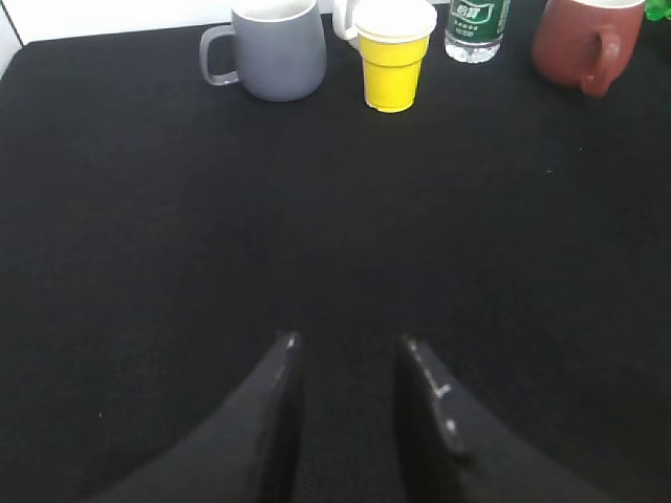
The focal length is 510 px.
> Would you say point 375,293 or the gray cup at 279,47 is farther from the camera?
The gray cup at 279,47.
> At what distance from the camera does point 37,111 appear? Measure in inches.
19.4 inches.
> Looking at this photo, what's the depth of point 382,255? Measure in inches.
14.2 inches.
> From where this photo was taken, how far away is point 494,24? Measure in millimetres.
511 millimetres.
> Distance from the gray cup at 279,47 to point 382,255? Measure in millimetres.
215 millimetres.
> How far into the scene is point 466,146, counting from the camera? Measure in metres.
0.443 metres.
